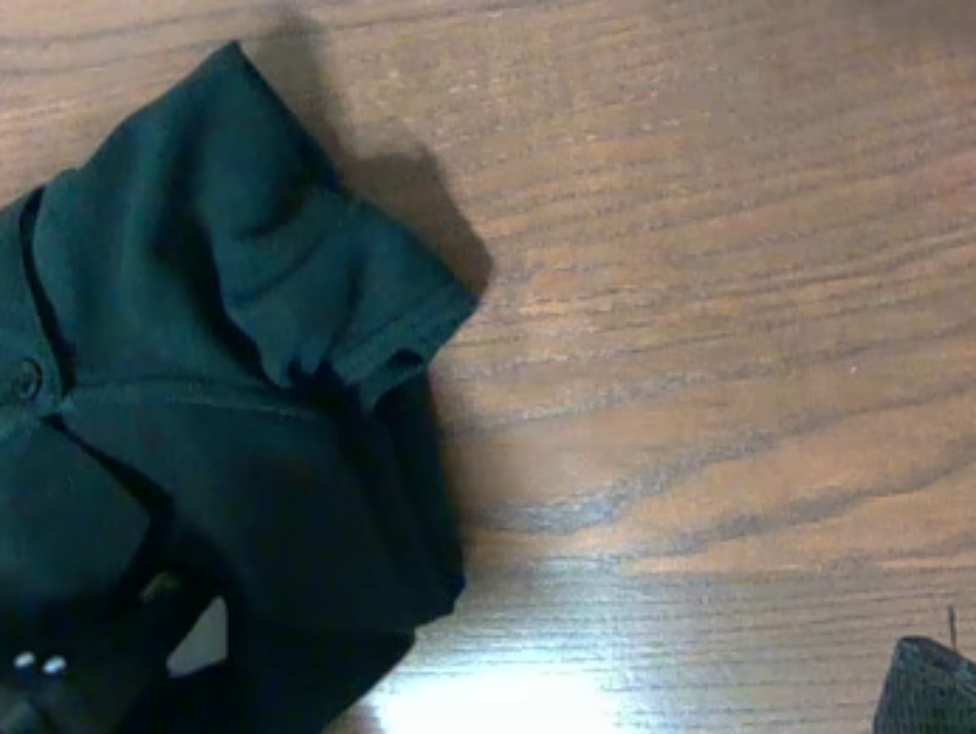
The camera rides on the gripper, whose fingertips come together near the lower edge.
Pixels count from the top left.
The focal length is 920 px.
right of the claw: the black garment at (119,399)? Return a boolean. false
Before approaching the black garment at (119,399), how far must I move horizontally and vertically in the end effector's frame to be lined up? Move 10 cm to the left and 6 cm down.
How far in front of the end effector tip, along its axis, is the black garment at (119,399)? 19 cm or so.
